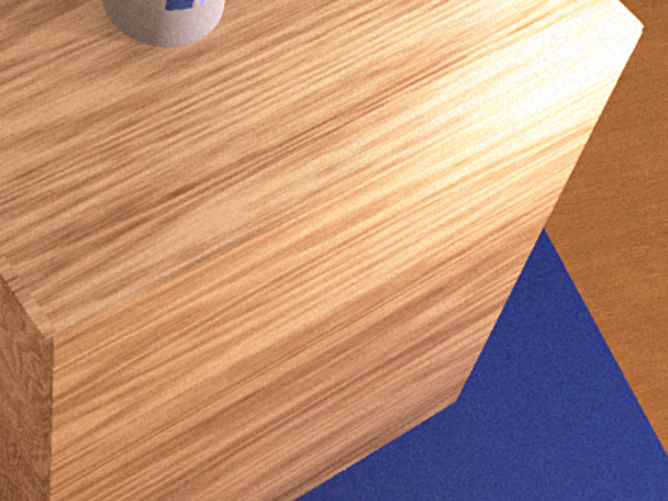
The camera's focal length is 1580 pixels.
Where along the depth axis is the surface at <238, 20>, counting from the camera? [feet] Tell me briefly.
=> 3.7 feet or so.
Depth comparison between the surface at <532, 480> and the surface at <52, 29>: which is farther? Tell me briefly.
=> The surface at <532, 480>.
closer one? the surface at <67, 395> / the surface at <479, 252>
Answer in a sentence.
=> It's the surface at <67, 395>.
